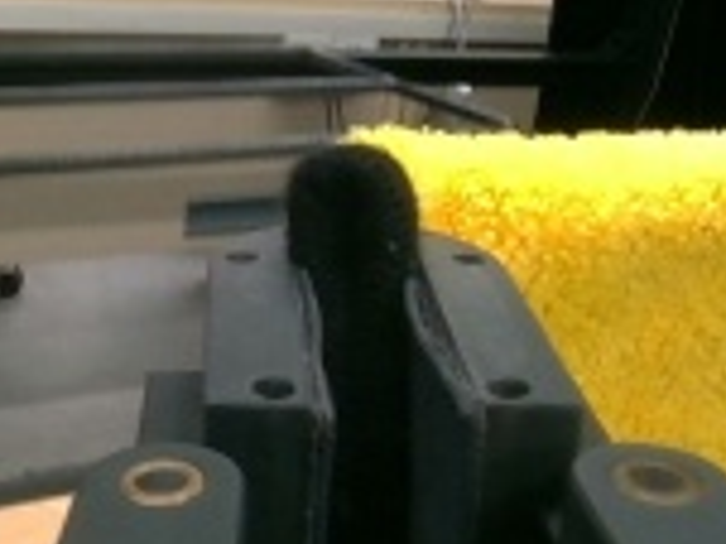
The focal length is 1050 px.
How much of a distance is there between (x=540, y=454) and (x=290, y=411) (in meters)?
0.018

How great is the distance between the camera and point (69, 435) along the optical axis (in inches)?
66.36

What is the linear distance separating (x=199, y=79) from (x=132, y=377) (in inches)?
33.86

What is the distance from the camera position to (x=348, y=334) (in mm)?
90

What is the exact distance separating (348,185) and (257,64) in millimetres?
1163

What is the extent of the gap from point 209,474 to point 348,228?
0.026 m

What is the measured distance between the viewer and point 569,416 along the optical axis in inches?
2.94

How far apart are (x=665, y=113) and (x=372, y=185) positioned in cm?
158.1

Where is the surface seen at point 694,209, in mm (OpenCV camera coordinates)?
(37, -7, 125)

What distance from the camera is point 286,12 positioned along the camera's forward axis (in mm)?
1557

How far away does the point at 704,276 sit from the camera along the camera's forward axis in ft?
0.419

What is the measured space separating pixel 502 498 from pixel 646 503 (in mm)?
11

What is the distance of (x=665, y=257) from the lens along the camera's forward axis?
0.404 feet

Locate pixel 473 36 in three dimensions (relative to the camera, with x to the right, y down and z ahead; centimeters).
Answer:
(17.7, -39.5, 177.5)

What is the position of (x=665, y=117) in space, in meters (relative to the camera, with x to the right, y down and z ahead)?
(0.437, -0.227, 1.591)

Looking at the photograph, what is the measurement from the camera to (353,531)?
0.091 m

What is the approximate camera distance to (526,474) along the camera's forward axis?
75mm

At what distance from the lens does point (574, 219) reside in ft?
0.377
